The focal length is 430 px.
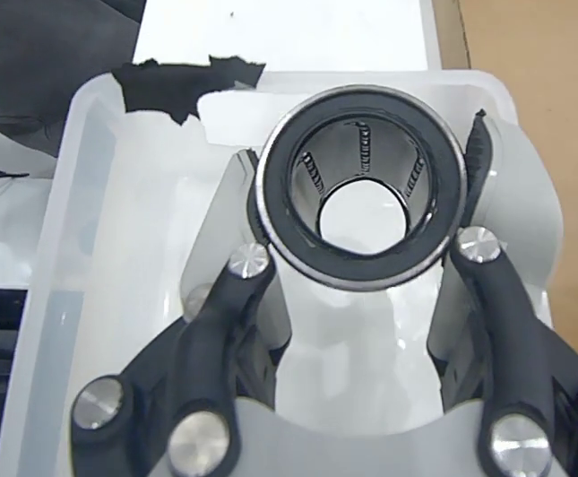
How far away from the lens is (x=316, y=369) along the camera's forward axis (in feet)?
0.841

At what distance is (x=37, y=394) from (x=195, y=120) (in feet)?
0.417

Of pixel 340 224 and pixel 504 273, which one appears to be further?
pixel 340 224

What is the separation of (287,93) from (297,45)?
0.135 metres

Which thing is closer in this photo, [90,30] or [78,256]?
[78,256]

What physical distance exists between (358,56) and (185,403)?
28.1 cm

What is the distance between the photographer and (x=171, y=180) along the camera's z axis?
0.291m

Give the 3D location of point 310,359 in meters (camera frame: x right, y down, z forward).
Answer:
(0.012, 0.066, 0.258)

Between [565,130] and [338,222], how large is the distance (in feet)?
0.560

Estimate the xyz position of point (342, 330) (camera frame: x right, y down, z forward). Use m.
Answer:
(0.030, 0.052, 0.258)

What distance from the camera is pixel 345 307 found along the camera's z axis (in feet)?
0.856

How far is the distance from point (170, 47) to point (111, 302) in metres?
0.181

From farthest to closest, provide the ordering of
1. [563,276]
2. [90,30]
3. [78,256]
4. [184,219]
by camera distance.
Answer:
[90,30]
[184,219]
[563,276]
[78,256]

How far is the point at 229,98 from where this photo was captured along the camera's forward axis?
0.671 feet

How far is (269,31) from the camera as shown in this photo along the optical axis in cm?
31.3

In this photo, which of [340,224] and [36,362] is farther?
[340,224]

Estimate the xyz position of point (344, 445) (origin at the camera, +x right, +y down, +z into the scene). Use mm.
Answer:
(8, 28, 64)

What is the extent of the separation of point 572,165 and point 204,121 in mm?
233

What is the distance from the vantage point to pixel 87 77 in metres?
0.446

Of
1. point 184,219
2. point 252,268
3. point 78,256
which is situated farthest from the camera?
point 184,219

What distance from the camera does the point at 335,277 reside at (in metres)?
0.101

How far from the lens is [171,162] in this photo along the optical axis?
0.291 metres

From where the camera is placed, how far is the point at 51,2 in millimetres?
430
